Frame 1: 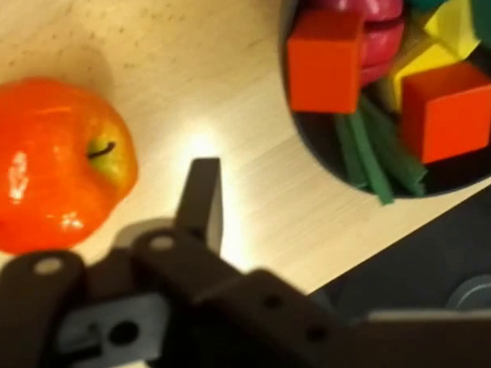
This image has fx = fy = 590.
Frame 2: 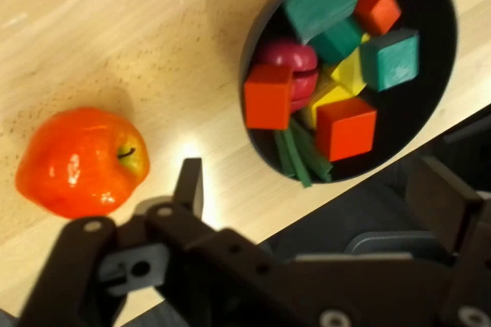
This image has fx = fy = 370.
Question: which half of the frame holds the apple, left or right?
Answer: left

